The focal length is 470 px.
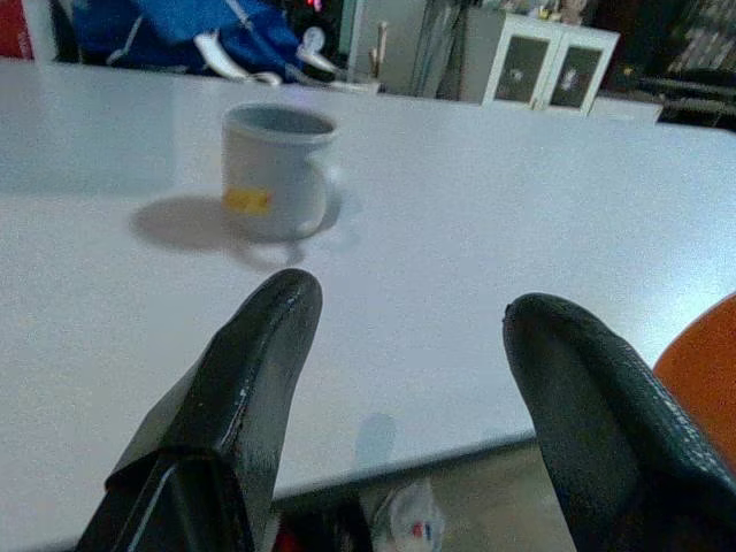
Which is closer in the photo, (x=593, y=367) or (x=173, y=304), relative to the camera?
(x=593, y=367)

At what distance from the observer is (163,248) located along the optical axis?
0.312 meters

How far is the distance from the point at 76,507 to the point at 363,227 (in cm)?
26.7

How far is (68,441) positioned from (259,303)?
0.514 ft

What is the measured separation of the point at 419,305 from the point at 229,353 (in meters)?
0.240

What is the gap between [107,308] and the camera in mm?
254

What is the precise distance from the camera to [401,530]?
87.5 centimetres

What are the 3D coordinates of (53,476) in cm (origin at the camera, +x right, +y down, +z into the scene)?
(-11.9, 7.5, 17.5)

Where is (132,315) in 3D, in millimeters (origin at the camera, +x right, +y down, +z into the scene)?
(-129, 22, 253)

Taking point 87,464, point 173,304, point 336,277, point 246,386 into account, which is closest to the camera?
point 246,386

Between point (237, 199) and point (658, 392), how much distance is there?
30.1 centimetres

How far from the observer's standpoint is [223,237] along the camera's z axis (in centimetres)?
33.6

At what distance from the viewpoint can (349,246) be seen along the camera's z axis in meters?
0.354

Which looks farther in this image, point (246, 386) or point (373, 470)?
point (373, 470)

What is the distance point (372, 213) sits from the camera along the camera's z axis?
1.340 ft

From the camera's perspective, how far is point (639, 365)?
71 mm

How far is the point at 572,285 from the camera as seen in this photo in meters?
0.360

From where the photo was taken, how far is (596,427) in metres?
0.068

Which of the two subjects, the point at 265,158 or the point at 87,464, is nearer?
the point at 87,464

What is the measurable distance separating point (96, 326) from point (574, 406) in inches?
9.54

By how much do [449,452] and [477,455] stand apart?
16mm

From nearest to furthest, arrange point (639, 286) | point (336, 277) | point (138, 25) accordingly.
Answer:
point (336, 277), point (639, 286), point (138, 25)

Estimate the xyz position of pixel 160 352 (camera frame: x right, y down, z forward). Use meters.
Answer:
(-0.106, 0.039, 0.235)
